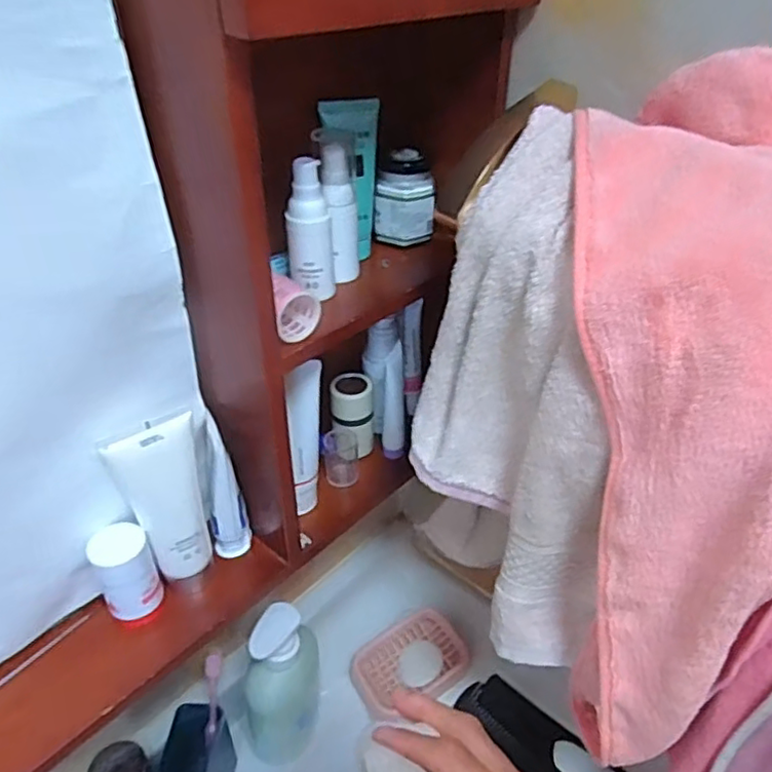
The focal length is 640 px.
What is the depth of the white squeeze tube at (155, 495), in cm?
45.7
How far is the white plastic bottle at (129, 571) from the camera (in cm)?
45.8
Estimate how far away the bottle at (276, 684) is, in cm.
63.0
